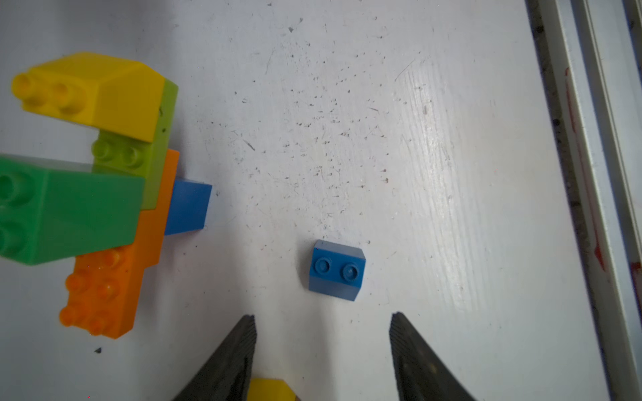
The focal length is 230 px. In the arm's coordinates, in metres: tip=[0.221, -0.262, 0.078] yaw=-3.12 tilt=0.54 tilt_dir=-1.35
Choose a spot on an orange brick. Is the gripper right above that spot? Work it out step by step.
Orange brick: at (103, 283)
Where the gripper would land: (328, 288)
Error right in the image ≈ -0.110 m
Error up in the image ≈ 0.010 m
Image right, in the arm's axes = (cos(yaw), sin(yaw)) = (cos(-3.12), sin(-3.12)) = (-1.000, -0.022)
Image up, in the arm's axes = (-sin(yaw), cos(yaw)) = (0.022, -1.000)
Move = error right × image right + error up × image up = -0.110 × (-1.000, -0.022) + 0.010 × (0.022, -1.000) = (0.110, -0.008) m
Target = tip + move = (0.221, -0.262) + (0.110, -0.008) = (0.331, -0.270) m
Length of the move = √(0.110² + (-0.008)²) = 0.110 m
Lined up (within 0.02 m)? 0.110 ≥ 0.02, so no
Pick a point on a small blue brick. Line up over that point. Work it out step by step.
Small blue brick: at (337, 268)
Where the gripper would land: (328, 288)
Error right in the image ≈ 0.006 m
Error up in the image ≈ 0.012 m
Image right, in the arm's axes = (cos(yaw), sin(yaw)) = (cos(-3.12), sin(-3.12)) = (-1.000, -0.022)
Image up, in the arm's axes = (-sin(yaw), cos(yaw)) = (0.022, -1.000)
Move = error right × image right + error up × image up = 0.006 × (-1.000, -0.022) + 0.012 × (0.022, -1.000) = (-0.006, -0.012) m
Target = tip + move = (0.221, -0.262) + (-0.006, -0.012) = (0.215, -0.274) m
Length of the move = √((-0.006)² + (-0.012)²) = 0.013 m
Lined up before the move (within 0.02 m)? 0.013 < 0.02, so yes
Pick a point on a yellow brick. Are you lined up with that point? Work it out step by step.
Yellow brick: at (103, 92)
Where the gripper would land: (328, 288)
Error right in the image ≈ -0.082 m
Error up in the image ≈ 0.088 m
Image right, in the arm's axes = (cos(yaw), sin(yaw)) = (cos(-3.12), sin(-3.12)) = (-1.000, -0.022)
Image up, in the arm's axes = (-sin(yaw), cos(yaw)) = (0.022, -1.000)
Move = error right × image right + error up × image up = -0.082 × (-1.000, -0.022) + 0.088 × (0.022, -1.000) = (0.084, -0.086) m
Target = tip + move = (0.221, -0.262) + (0.084, -0.086) = (0.305, -0.348) m
Length of the move = √(0.084² + (-0.086)²) = 0.120 m
Lined up (within 0.02 m)? 0.120 ≥ 0.02, so no
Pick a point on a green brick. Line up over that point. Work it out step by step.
Green brick: at (70, 211)
Where the gripper would land: (328, 288)
Error right in the image ≈ -0.094 m
Error up in the image ≈ 0.044 m
Image right, in the arm's axes = (cos(yaw), sin(yaw)) = (cos(-3.12), sin(-3.12)) = (-1.000, -0.022)
Image up, in the arm's axes = (-sin(yaw), cos(yaw)) = (0.022, -1.000)
Move = error right × image right + error up × image up = -0.094 × (-1.000, -0.022) + 0.044 × (0.022, -1.000) = (0.095, -0.042) m
Target = tip + move = (0.221, -0.262) + (0.095, -0.042) = (0.316, -0.304) m
Length of the move = √(0.095² + (-0.042)²) = 0.104 m
Lined up before the move (within 0.02 m)? 0.104 ≥ 0.02, so no
